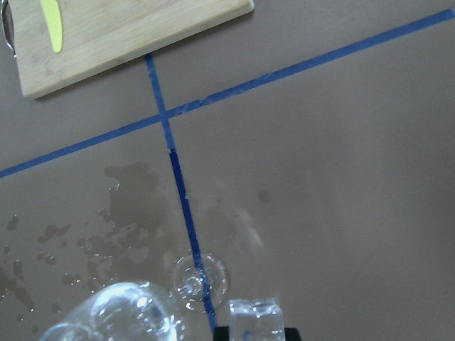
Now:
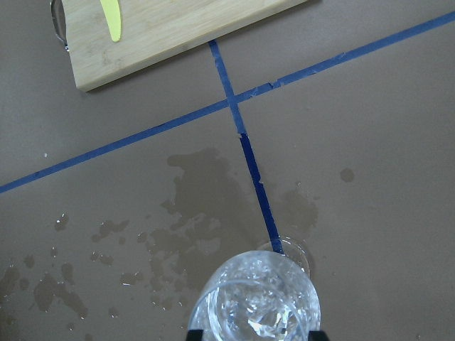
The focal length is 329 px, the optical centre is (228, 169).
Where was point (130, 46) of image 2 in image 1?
[70, 58]
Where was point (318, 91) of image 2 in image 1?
[243, 112]
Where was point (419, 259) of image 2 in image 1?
[323, 281]
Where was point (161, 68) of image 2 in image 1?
[101, 80]
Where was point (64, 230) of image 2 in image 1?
[15, 230]
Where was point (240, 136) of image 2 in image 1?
[170, 151]
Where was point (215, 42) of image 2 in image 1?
[149, 55]
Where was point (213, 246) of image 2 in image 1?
[142, 255]
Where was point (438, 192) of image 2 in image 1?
[345, 218]
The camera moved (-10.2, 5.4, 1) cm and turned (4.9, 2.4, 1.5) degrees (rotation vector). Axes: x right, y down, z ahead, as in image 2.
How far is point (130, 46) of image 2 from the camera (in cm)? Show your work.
Same point in image 1: (70, 58)
Lens distortion: small
Corrected for the turn = (70, 58) rotated by (-4.9, -2.4, -1.5) degrees = (54, 91)
Shift in x = 54 - 130 = -76 px
Pixels from centre = 54 - 228 = -174 px
Depth = (focal length * move right - pixels from centre * move ahead) / shift = (329 * (-10.2) - (-174) * 1) / (-76) = (-3355.8 - (-174)) / (-76) = -3181.8 / (-76) = 41.9 cm
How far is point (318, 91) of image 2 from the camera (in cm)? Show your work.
Same point in image 1: (243, 112)
Lens distortion: small
Corrected for the turn = (243, 112) rotated by (-4.9, -2.4, -1.5) degrees = (228, 140)
Shift in x = 228 - 318 = -90 px
Pixels from centre = 228 - 228 = 0 px
Depth = (focal length * move right - pixels from centre * move ahead) / shift = (329 * (-10.2) - 0 * 1) / (-90) = (-3355.8 - 0) / (-90) = -3355.8 / (-90) = 37.3 cm
